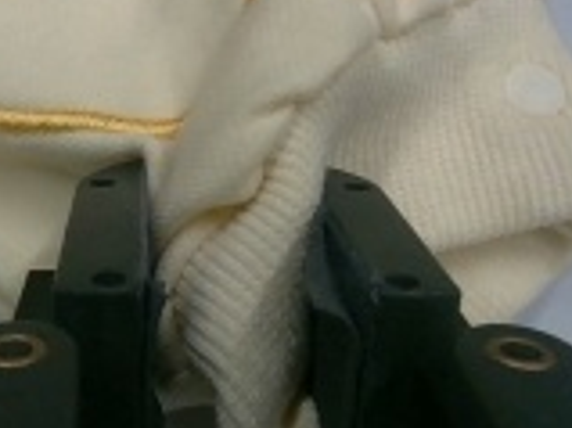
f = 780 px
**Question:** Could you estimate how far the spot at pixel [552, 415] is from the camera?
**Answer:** Roughly 2.5 inches

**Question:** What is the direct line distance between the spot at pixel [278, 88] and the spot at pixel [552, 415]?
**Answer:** Roughly 1.9 inches

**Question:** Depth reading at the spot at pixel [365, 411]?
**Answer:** Roughly 2.9 inches

